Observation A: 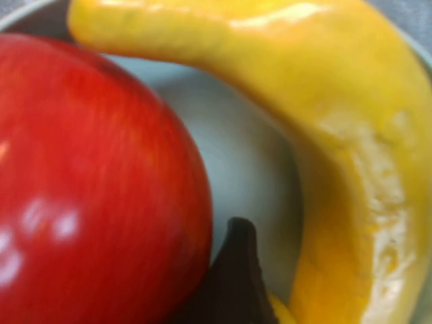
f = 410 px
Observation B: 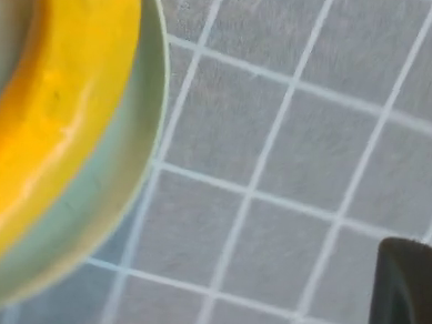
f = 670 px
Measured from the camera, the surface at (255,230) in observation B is 302 millimeters away.
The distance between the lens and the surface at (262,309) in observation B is 315 millimeters.
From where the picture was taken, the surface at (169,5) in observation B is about 268 millimeters away.
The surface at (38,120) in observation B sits 221 millimeters from the camera.
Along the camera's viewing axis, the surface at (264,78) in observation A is 81 millimeters out.
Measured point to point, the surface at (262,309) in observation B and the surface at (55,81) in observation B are 156 millimeters apart.
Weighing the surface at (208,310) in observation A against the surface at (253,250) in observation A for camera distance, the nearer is the surface at (208,310) in observation A.
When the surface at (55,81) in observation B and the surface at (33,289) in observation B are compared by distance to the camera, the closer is the surface at (55,81) in observation B.
